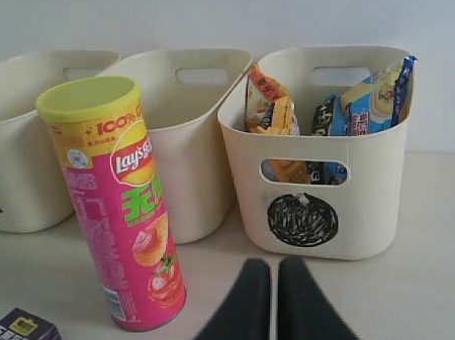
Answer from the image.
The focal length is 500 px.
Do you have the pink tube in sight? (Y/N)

Y

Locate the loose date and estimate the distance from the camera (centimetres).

I can't tell, because I don't see any loose date.

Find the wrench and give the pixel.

The camera can't see the wrench from here.

